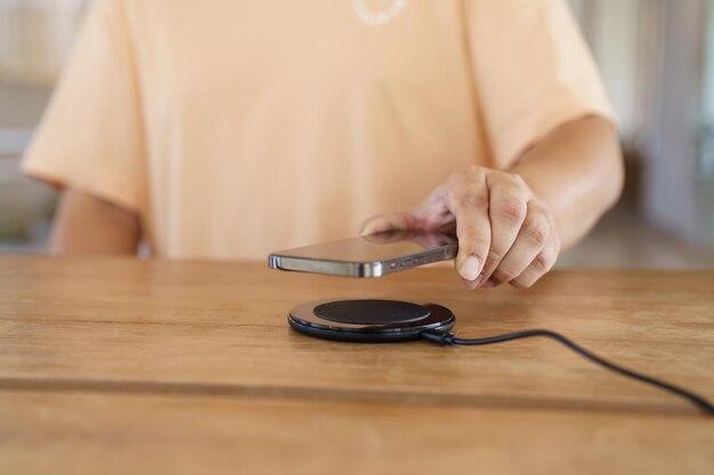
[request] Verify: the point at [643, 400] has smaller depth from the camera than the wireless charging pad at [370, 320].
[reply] Yes.
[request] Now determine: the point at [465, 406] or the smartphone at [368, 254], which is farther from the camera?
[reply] Looks like the smartphone at [368, 254].
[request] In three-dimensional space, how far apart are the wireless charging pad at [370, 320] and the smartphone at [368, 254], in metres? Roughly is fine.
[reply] roughly 0.04 m
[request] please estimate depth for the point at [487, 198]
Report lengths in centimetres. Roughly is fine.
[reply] Approximately 81 cm.
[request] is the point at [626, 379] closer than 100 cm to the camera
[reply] Yes.
